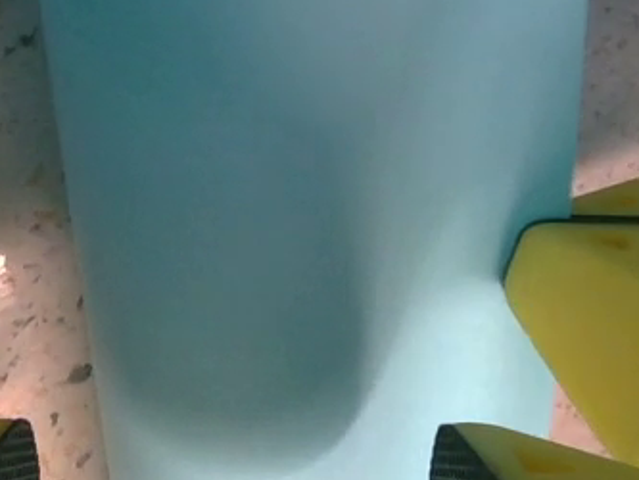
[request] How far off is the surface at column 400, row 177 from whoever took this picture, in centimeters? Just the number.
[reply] 10.9
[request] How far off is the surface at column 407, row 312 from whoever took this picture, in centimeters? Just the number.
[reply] 12.0
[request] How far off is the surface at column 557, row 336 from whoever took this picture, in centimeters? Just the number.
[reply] 12.3
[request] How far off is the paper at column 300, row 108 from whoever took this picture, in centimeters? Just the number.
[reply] 9.4
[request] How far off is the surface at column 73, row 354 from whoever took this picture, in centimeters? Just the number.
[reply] 10.6
